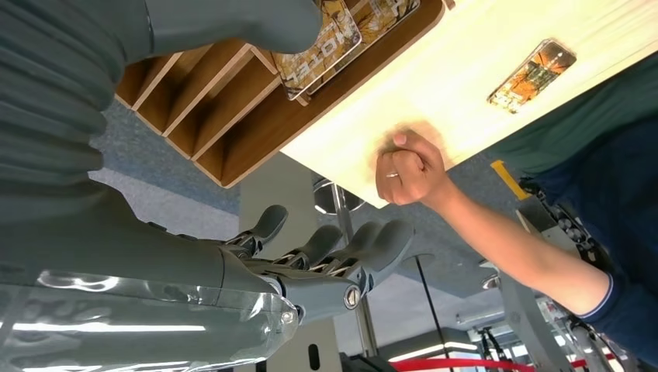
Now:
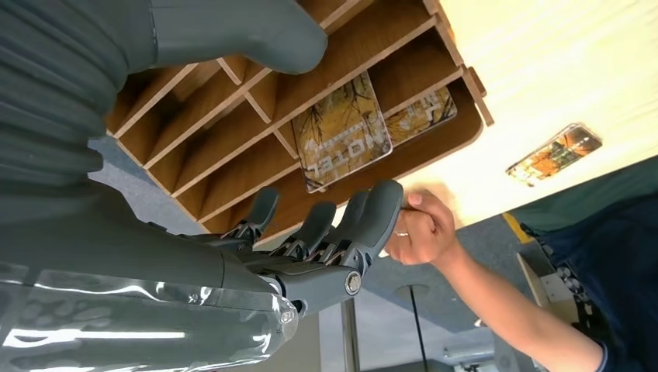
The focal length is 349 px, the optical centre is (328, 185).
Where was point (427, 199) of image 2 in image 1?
[411, 138]
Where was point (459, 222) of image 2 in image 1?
[449, 162]
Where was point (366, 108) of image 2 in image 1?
[334, 9]
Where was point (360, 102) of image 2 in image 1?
[328, 6]
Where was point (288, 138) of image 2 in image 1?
[265, 55]
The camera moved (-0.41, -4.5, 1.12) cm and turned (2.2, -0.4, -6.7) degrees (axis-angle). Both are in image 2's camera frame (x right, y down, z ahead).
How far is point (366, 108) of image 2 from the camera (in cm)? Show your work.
In image 1: (334, 9)
Lens distortion: small
With the camera's turn undone = (334, 9) rotated by (-2.2, 0.4, 6.7) degrees = (356, 27)
Disparity in y = 27 - 108 = -81 px
Pixels from centre = 27 - 185 = -158 px
Depth = (focal length · move down - pixels from centre · move ahead) / disparity = (349 · (-4.5) - (-158) · 1.12) / (-81) = (-1570.5 - (-176.96)) / (-81) = -1393.54 / (-81) = 17.2 cm
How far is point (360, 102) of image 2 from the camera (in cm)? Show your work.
In image 1: (328, 6)
Lens distortion: small
With the camera's turn undone = (328, 6) rotated by (-2.2, 0.4, 6.7) degrees = (350, 24)
Disparity in y = 24 - 102 = -78 px
Pixels from centre = 24 - 185 = -161 px
Depth = (focal length · move down - pixels from centre · move ahead) / disparity = (349 · (-4.5) - (-161) · 1.12) / (-78) = (-1570.5 - (-180.32)) / (-78) = -1390.18 / (-78) = 17.8 cm
